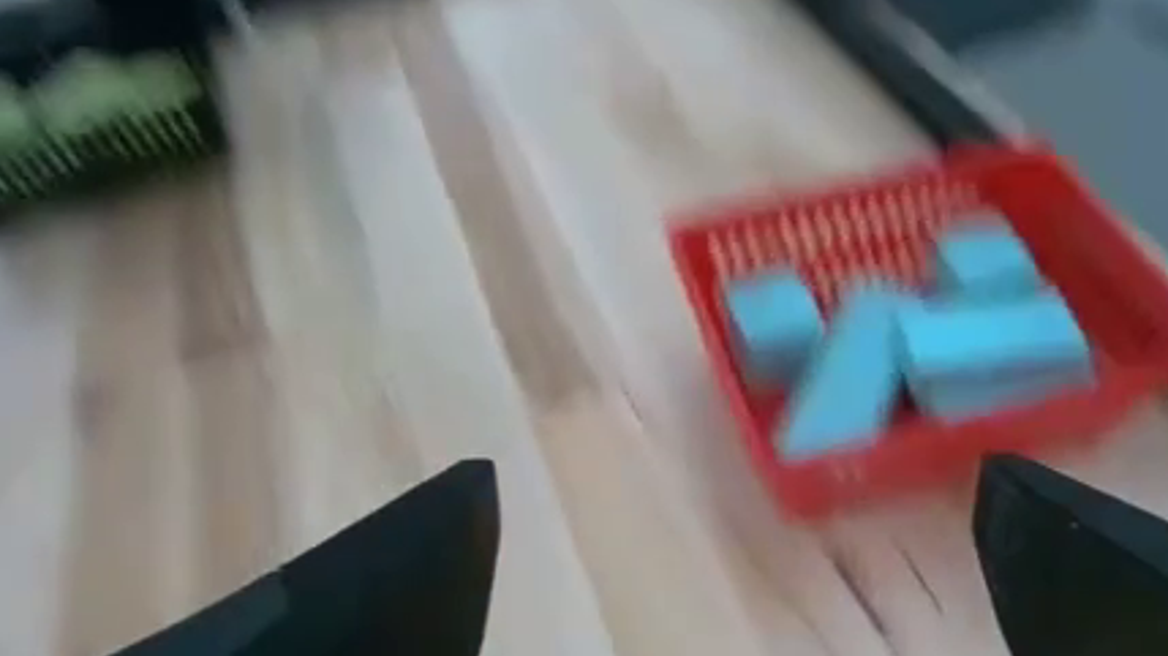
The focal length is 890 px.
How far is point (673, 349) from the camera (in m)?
0.350
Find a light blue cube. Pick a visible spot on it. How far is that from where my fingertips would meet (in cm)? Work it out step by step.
Where the fingertips would meet: pixel (742, 498), depth: about 10.9 cm
Light blue cube: pixel (771, 317), depth: about 31.3 cm
Ahead = object depth - fingertip depth = 31.3 - 10.9 = 20.4 cm
Right of the fingertips: about 3.0 cm
Down from the fingertips: about -2.9 cm
Distance = sqrt(ahead^2 + right^2 + down^2) = sqrt(20.4^2 + 3.0^2 + (-2.9)^2) = 20.8 cm
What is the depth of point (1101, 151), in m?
1.357
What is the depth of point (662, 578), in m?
0.288
